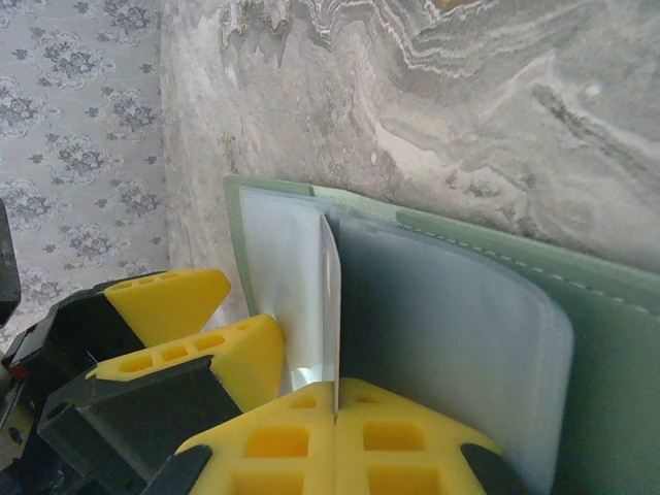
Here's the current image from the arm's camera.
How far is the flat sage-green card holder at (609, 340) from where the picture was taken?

2.1in

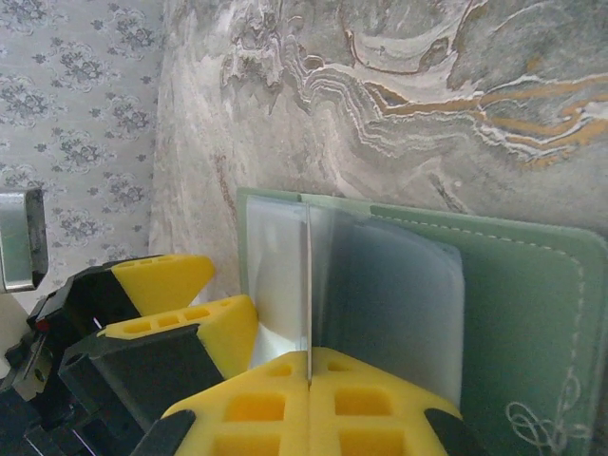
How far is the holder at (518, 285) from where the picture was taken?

3.0in

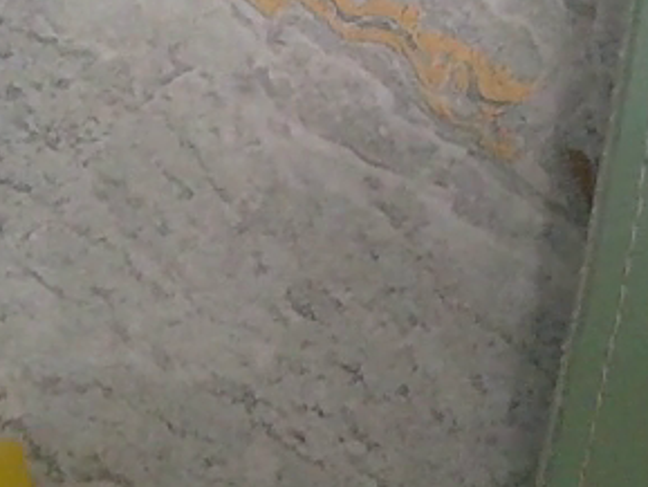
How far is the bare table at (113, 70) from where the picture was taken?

3.9in

